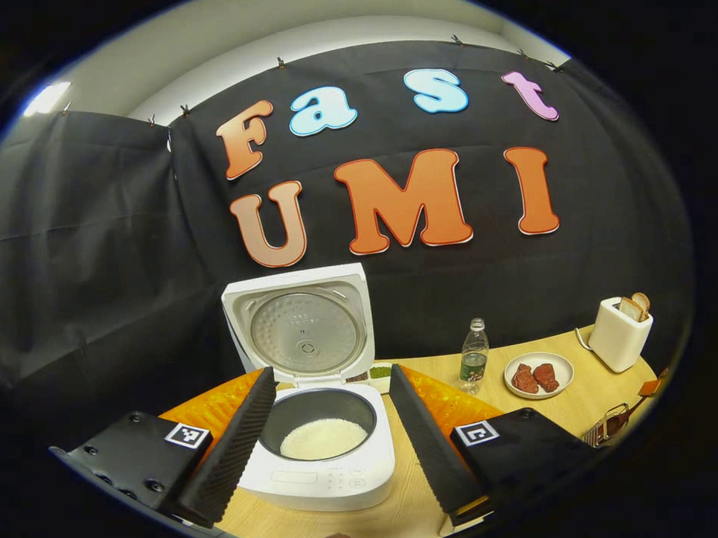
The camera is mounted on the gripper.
What distance separates the bottle at <474, 366> from the camera?
Answer: 0.466 meters.
Is it the case that the rice cooker at <319, 453> lies farther from the camera than the surface at <182, 243>?
Answer: No.
nearer the camera? the surface at <272, 238> or the surface at <233, 319>
Answer: The surface at <233, 319>.
Judging by depth only, is the surface at <265, 296> nearer to the viewer than the surface at <146, 355>?
Answer: Yes.
If you measured from the camera, would the surface at <397, 372> or the surface at <324, 299> be closer?
Answer: The surface at <397, 372>.
What distance is there between the bottle at <474, 366> and the surface at <397, 372>?
Answer: 0.446 meters.
